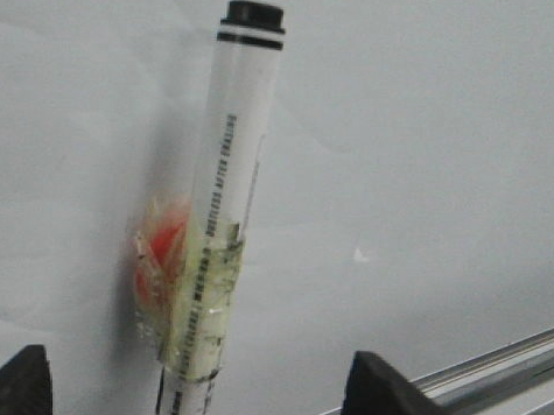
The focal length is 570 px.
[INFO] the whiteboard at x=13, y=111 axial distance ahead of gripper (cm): 3.7
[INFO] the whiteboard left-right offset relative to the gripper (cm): 4.3 to the left
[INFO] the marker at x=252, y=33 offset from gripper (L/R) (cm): 1.2 to the right
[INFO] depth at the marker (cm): 12.9
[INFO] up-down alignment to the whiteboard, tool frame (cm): 5.0 up
